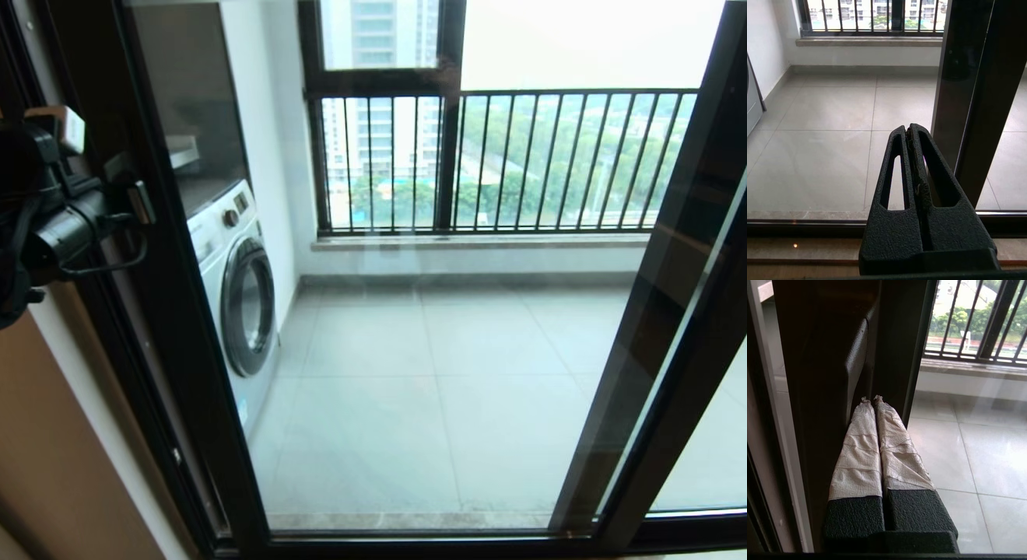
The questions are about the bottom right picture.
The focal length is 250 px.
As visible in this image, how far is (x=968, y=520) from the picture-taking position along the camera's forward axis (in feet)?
4.968

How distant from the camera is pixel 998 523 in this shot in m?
1.524

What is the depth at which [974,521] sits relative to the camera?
1.515 m

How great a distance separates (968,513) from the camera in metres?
1.552

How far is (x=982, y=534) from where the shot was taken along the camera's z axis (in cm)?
145.6
